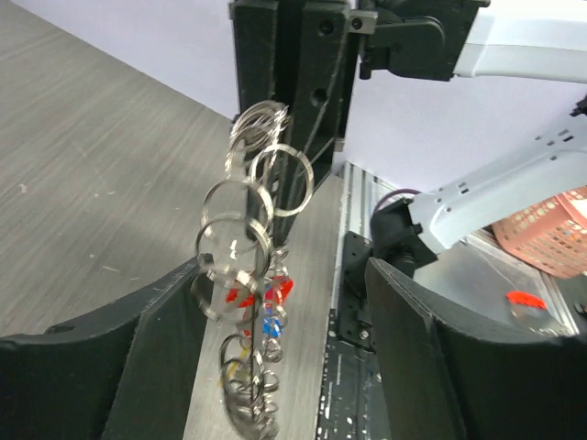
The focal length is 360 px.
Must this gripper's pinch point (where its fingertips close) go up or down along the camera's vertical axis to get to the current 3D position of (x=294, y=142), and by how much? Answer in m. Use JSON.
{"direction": "up", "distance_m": 0.059}

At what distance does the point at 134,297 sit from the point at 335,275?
456 millimetres

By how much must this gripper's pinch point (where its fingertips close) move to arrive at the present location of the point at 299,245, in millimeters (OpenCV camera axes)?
(11, 18, 391)

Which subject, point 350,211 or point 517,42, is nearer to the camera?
point 517,42

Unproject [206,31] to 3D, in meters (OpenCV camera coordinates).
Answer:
(-0.147, -0.323, 0.606)

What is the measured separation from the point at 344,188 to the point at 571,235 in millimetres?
501

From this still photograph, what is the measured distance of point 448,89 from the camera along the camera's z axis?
62.8 centimetres

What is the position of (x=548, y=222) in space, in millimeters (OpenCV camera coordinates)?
(539, 1, 753)

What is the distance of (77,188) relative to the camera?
1.404ft

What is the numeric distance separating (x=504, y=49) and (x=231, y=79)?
0.490 metres

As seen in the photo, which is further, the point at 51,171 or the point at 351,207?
the point at 351,207

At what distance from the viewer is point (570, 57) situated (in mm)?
270

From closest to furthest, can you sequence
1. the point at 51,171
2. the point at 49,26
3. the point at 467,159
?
the point at 51,171
the point at 49,26
the point at 467,159

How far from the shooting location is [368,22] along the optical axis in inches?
7.31

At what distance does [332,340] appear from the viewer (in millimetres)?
458

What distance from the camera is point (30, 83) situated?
49.8 centimetres

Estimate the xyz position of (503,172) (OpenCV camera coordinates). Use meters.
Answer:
(0.222, -0.052, 0.377)

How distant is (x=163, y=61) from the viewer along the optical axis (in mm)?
649

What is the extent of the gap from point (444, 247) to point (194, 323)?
0.365m

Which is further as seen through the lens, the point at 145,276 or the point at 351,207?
the point at 351,207

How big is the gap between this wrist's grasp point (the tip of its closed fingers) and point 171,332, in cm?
6.1

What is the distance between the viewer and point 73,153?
1.501 feet

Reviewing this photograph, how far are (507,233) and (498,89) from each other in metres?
0.360

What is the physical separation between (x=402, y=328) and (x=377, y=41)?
0.690ft

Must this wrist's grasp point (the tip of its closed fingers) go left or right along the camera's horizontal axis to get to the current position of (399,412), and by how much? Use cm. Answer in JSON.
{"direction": "right", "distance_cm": 3.3}

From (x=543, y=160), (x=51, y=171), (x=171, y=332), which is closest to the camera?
(x=171, y=332)

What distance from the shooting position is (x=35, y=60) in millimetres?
531
